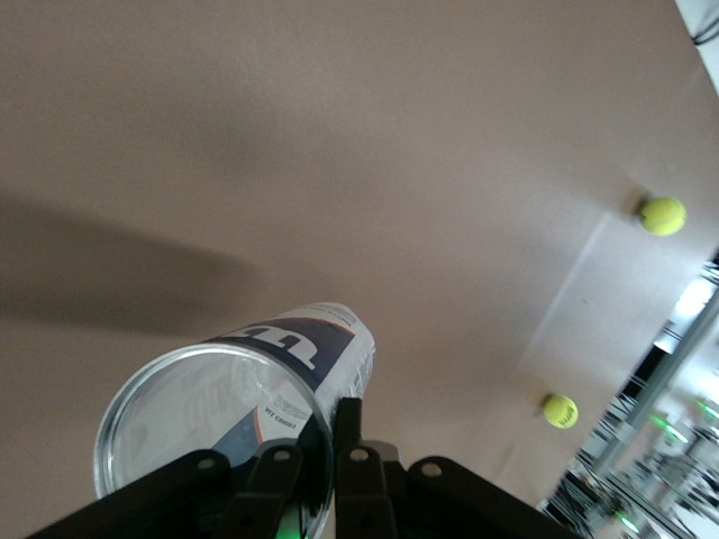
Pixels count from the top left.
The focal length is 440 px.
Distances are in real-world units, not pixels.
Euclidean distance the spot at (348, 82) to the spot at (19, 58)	20.4 cm.
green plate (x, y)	No green plate in view.
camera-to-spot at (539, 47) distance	44.7 cm.
